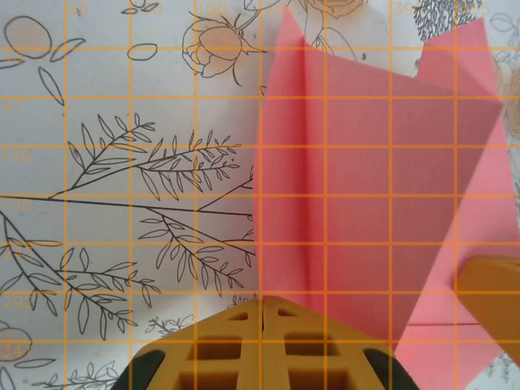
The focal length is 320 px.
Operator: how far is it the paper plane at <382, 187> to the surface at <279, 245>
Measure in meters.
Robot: 0.046
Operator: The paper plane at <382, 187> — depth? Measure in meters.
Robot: 0.073
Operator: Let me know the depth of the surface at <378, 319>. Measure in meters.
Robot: 0.079
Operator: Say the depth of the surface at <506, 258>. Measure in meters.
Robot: 0.106
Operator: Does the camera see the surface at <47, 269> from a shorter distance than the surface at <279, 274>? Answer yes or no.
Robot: yes
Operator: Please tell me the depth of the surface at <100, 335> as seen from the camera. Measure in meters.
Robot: 0.093
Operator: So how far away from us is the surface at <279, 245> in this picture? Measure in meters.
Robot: 0.110
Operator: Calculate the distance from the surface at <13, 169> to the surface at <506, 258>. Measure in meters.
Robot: 0.148
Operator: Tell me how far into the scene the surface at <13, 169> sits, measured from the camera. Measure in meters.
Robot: 0.078
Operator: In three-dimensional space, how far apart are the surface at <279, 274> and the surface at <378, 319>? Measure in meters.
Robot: 0.039
